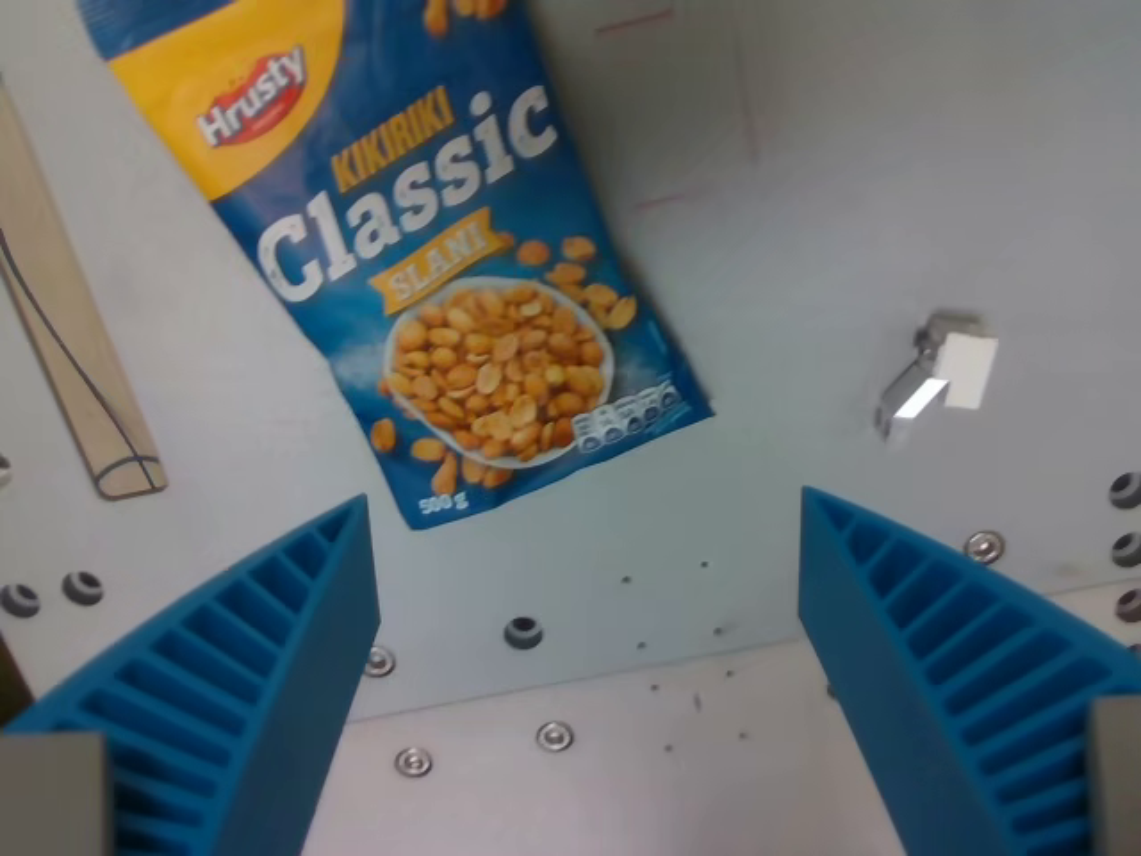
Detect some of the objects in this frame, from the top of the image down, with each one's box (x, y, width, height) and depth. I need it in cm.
1. blue peanut bag: [80, 0, 631, 528], 37.8 cm
2. wooden stick: [0, 84, 168, 415], 42.6 cm
3. small metal bracket: [875, 312, 123, 128], 42.4 cm

